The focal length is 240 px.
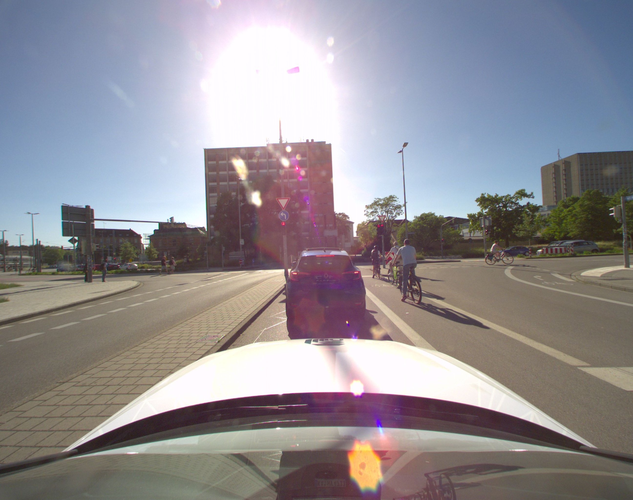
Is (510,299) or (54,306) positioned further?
(54,306)

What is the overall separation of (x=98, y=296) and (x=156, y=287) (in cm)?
299

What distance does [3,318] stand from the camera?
6482 millimetres

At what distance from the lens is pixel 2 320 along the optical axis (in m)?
6.33

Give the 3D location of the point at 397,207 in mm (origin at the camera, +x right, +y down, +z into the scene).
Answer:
(21425, -11339, 65945)

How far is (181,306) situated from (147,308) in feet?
3.36

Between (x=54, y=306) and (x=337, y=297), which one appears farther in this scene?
(x=54, y=306)

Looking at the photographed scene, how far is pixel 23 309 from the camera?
7.85 meters

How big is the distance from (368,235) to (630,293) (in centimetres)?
6867

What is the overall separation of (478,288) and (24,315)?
14565 mm

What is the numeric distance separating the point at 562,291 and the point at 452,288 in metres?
3.21

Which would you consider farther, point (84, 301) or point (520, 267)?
point (520, 267)

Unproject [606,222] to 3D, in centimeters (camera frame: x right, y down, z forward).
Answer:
(5313, -482, 4415)

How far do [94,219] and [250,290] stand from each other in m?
20.0

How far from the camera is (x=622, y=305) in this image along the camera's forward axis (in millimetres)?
5930

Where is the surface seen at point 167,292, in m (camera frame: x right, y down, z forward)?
(-6.70, 1.90, 10.34)

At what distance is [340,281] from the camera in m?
5.01

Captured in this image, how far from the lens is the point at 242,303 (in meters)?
6.52

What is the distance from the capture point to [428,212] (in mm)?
46893

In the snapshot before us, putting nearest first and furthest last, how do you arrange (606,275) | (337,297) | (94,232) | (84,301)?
1. (337,297)
2. (84,301)
3. (606,275)
4. (94,232)

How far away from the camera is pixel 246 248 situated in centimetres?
5589

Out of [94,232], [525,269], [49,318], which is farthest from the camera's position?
[94,232]

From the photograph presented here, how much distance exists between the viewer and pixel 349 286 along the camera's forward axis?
4.99 m
